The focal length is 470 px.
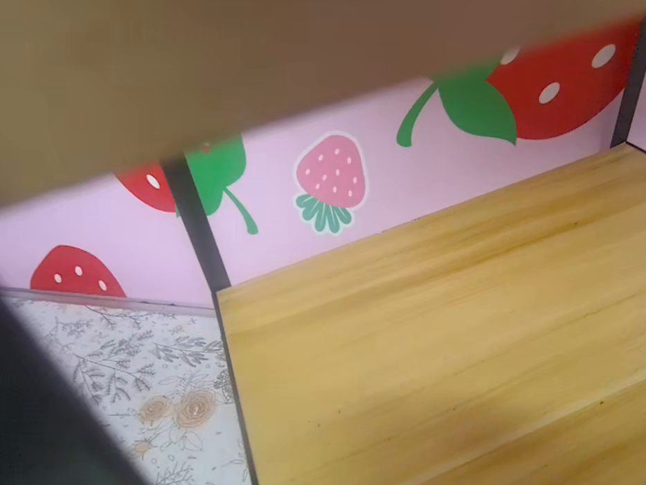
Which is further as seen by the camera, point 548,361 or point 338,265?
point 338,265

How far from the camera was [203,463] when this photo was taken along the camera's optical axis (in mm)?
387

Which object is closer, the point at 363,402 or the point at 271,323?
the point at 363,402

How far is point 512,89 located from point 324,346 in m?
0.228

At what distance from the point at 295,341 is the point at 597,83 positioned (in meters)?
0.262

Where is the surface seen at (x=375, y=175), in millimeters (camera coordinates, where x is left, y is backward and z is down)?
(-47, -407, -52)

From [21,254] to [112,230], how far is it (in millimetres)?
165

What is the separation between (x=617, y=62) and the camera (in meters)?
0.308

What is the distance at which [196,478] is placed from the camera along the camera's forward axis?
0.377 metres

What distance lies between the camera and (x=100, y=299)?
0.589m

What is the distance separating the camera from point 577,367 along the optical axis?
0.194 m

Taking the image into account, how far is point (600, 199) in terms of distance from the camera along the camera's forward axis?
0.279 metres

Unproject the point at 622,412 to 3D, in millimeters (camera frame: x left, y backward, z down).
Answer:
(-120, -174, 63)

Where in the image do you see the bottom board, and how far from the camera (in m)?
(552,356), 0.201 m

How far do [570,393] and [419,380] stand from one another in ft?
0.205

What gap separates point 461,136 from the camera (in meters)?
0.366

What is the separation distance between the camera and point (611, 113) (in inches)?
12.79

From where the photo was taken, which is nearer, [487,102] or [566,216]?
[566,216]
